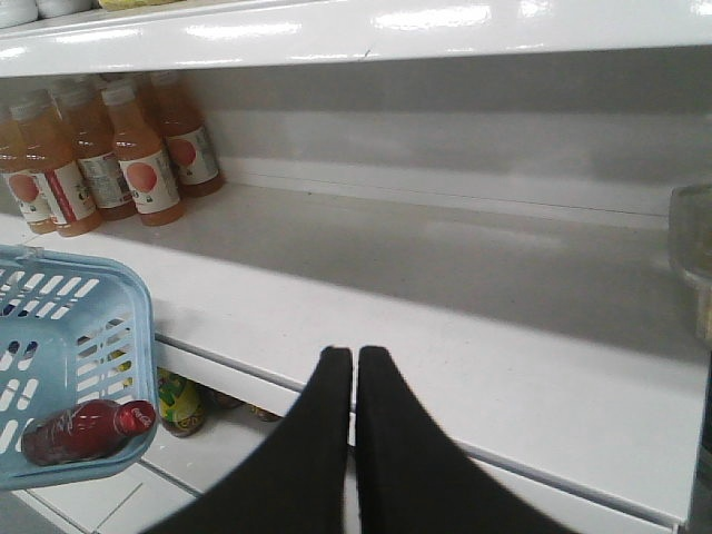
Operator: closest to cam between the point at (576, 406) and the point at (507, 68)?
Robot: The point at (576, 406)
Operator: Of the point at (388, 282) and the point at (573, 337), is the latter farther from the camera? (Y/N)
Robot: N
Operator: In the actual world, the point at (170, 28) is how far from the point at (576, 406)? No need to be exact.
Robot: Approximately 15 inches
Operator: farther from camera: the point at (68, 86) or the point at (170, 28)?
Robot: The point at (68, 86)
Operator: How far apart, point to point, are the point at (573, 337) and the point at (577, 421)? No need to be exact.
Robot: Approximately 4 inches
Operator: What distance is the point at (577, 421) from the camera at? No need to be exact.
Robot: Approximately 15 inches
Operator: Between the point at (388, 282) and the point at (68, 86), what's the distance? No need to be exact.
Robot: Approximately 22 inches
